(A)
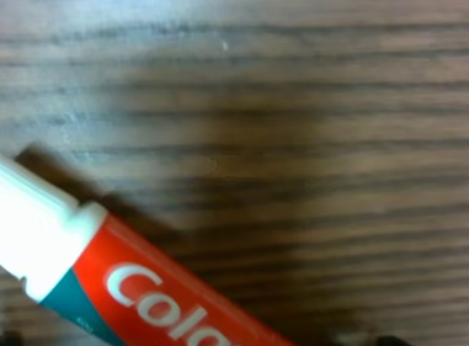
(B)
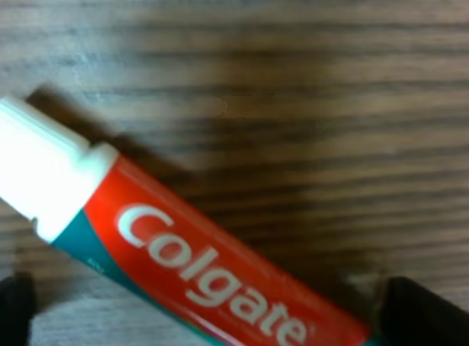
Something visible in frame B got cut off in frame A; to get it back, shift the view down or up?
down
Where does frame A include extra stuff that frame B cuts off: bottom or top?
top
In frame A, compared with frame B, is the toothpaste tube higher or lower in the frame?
lower
